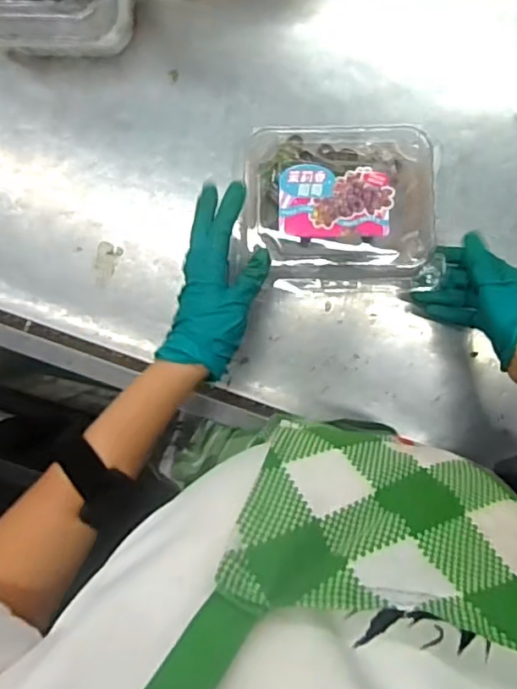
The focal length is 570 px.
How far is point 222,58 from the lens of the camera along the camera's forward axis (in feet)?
1.836

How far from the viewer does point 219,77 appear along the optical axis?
559 mm

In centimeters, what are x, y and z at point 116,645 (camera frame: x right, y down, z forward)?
(-4.3, 9.1, 21.0)

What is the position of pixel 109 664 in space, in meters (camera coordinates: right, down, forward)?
(-0.044, 0.094, 0.205)

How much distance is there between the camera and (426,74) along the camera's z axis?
525 millimetres

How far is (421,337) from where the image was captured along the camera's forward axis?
21.82 inches

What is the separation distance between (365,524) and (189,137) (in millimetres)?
447

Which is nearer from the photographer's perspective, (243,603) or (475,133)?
(243,603)

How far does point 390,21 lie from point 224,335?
1.231ft

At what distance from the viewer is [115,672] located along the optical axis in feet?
0.668

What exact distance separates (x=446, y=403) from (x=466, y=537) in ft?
1.079

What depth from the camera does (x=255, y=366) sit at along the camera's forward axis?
574 millimetres

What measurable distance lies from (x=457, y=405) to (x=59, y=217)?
440mm

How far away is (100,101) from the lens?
22.68 inches

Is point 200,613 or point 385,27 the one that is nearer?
point 200,613

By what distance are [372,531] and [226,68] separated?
0.489 m

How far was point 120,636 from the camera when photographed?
21.1 cm

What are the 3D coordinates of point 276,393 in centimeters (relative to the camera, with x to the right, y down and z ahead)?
(2.1, 4.1, 57.5)

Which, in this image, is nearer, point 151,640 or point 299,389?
point 151,640

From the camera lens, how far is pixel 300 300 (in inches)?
22.17
